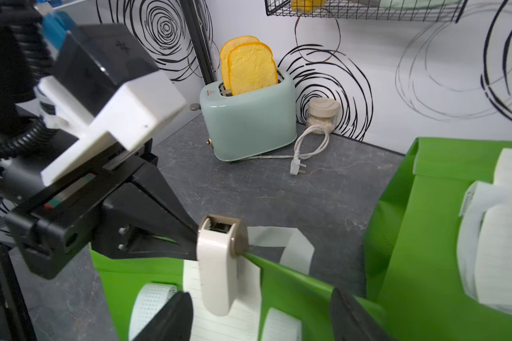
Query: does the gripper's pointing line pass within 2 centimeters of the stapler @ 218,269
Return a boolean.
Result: false
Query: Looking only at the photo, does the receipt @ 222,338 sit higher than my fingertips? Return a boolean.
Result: false
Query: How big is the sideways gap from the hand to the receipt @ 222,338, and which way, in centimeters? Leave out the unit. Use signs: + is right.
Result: -3.2
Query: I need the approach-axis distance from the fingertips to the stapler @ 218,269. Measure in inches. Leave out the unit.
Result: 1.4
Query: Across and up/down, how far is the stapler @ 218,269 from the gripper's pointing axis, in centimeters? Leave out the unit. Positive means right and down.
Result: (-2.9, 2.3)
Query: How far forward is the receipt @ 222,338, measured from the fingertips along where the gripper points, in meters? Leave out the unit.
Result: 0.039
